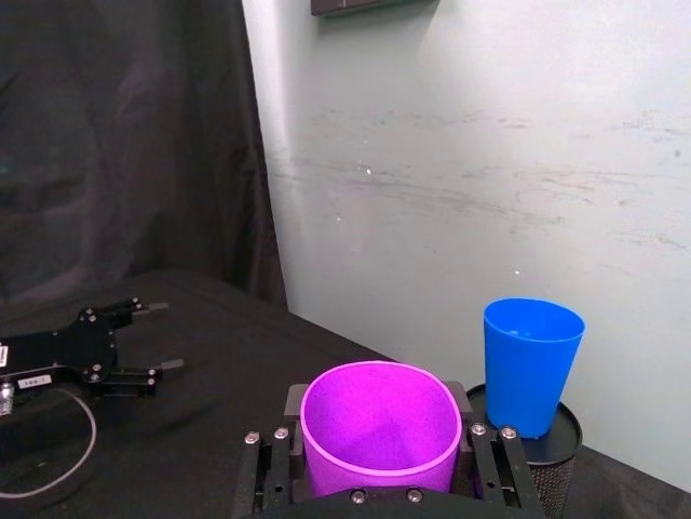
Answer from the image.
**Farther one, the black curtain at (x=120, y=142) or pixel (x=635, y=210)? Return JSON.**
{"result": "black curtain at (x=120, y=142)"}

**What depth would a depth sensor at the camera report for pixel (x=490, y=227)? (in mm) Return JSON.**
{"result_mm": 732}

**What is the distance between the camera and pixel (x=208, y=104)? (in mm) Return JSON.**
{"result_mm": 825}

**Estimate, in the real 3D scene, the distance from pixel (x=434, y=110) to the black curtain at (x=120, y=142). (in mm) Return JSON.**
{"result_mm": 552}

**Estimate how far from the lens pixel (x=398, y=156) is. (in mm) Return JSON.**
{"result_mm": 815}

